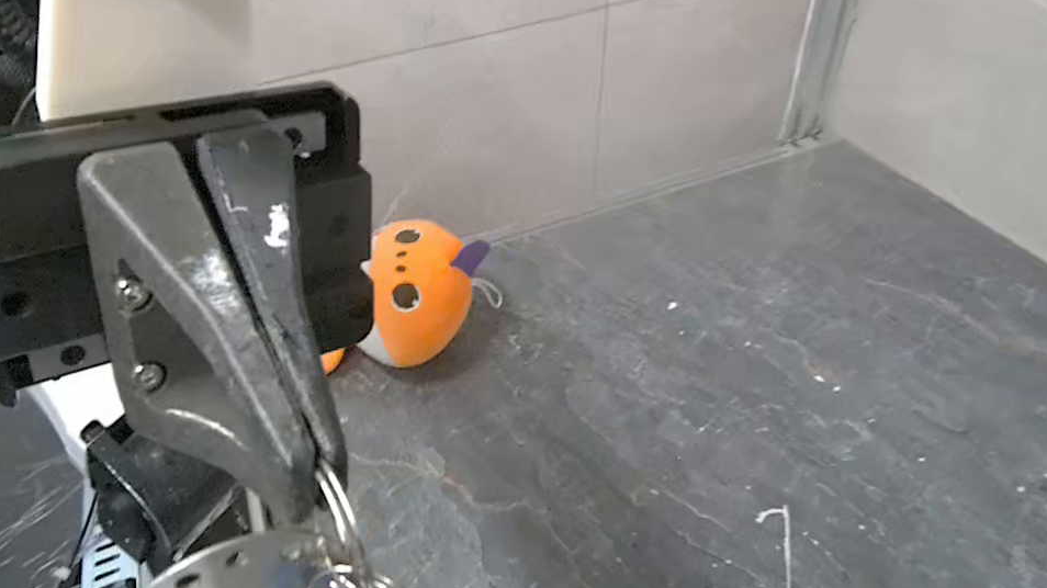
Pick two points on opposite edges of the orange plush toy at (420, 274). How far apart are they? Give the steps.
Actual size ≈ 11.4 cm
Opposite edges: (392, 365), (436, 225)
Apparent size = sqrt((436 - 392)^2 + (365 - 225)^2) = 147 px
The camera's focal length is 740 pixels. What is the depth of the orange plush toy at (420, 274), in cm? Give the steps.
Distance = focal length * actual size / apparent size = 740 * 11.4 / 147 = 57.4 cm
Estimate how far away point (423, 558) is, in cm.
50.2
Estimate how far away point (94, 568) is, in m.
0.51
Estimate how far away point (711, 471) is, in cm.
53.4
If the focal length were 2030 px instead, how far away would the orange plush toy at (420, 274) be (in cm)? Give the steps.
Distance = focal length * actual size / apparent size = 2030 * 11.4 / 147 = 157.4 cm
